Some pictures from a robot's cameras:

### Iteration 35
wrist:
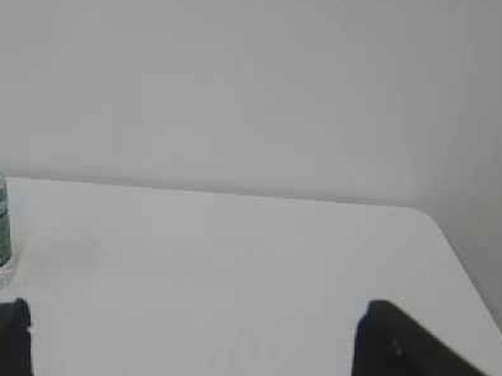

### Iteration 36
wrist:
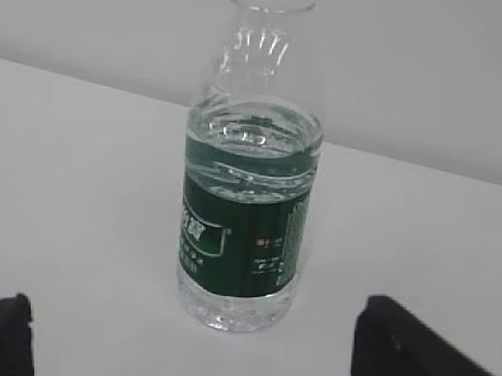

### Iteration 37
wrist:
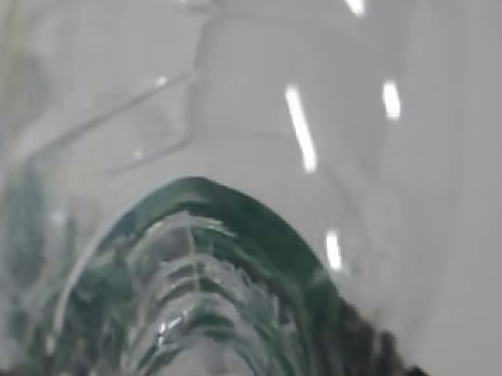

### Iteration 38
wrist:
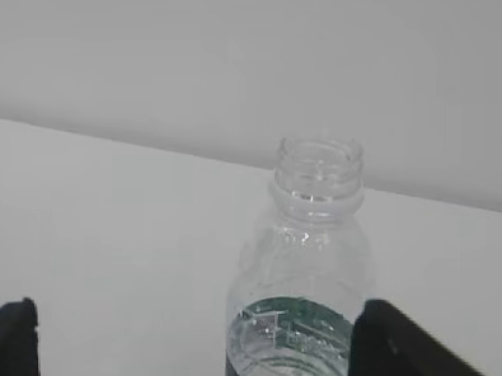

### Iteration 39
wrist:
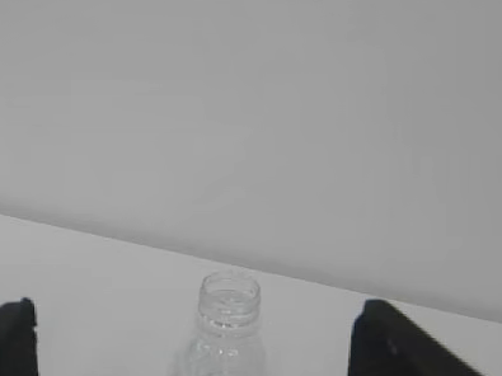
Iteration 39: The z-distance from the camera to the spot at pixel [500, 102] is 526 mm.
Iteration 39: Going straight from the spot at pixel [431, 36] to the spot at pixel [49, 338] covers 396 mm.
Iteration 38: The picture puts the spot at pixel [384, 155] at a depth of 546 mm.
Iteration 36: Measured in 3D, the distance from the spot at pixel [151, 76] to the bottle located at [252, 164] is 305 mm.
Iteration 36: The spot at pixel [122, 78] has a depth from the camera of 548 mm.
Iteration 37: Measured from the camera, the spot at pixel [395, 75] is 378 mm away.
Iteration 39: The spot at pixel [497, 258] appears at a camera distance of 588 mm.
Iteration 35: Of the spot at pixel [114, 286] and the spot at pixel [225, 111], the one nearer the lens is the spot at pixel [114, 286].
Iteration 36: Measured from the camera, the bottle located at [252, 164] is 258 mm away.
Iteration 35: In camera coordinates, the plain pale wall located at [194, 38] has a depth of 683 mm.
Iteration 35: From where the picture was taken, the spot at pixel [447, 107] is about 742 mm away.
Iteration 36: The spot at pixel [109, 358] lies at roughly 284 mm from the camera.
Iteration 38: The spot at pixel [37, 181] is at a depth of 535 mm.
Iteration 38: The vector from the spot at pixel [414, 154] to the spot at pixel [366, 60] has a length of 91 mm.
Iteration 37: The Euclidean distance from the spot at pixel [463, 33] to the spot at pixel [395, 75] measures 44 mm.
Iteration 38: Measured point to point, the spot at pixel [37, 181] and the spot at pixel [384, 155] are 302 mm apart.
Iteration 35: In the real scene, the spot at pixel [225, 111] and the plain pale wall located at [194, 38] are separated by 94 mm, point to point.
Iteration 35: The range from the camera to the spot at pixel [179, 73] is 704 mm.
